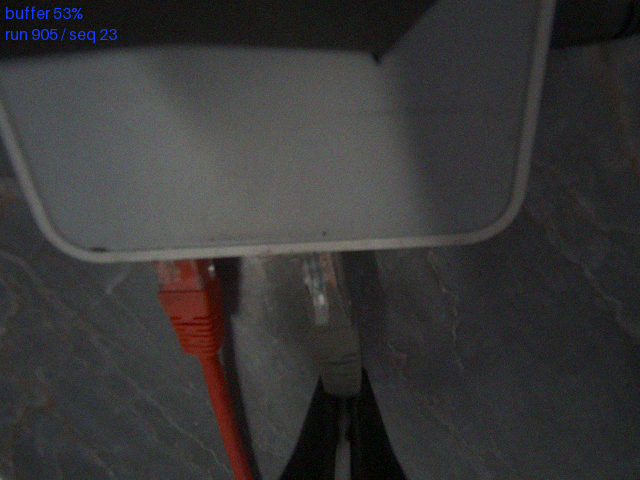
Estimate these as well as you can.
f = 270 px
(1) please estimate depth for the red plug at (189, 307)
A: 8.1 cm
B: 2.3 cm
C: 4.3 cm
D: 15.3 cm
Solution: A: 8.1 cm
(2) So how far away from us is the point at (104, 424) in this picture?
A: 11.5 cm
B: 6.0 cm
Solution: A: 11.5 cm
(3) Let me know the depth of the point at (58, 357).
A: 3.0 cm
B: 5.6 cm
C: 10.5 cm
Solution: C: 10.5 cm
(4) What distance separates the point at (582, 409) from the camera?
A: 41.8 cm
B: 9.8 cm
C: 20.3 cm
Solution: B: 9.8 cm
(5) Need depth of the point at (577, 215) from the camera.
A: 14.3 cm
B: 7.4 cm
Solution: B: 7.4 cm
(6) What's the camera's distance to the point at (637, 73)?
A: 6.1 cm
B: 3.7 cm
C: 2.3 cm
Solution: A: 6.1 cm
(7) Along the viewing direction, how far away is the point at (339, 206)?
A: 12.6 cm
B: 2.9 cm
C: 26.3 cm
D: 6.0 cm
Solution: D: 6.0 cm
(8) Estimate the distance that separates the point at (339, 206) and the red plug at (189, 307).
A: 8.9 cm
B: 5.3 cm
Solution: B: 5.3 cm
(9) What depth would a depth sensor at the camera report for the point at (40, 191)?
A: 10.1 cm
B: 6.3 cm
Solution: B: 6.3 cm
